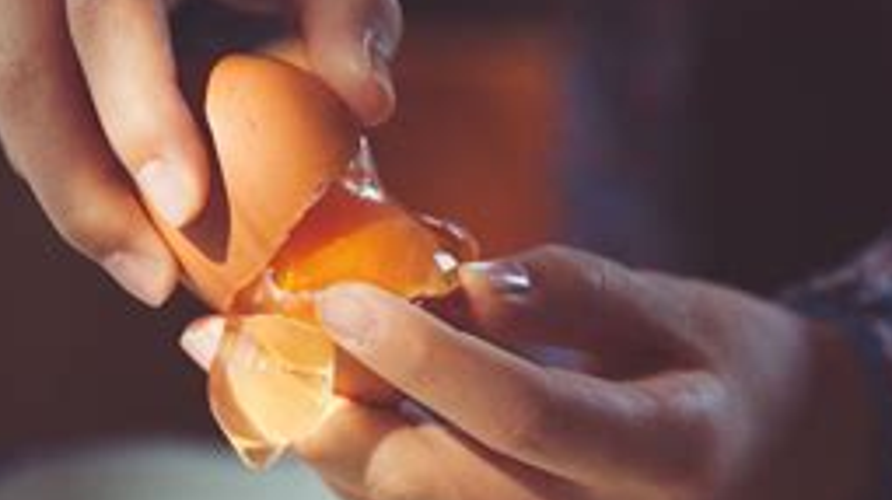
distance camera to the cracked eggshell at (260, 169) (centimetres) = 53.4
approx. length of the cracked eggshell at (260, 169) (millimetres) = 47
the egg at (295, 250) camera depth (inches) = 21.3
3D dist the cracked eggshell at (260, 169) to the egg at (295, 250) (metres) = 0.018
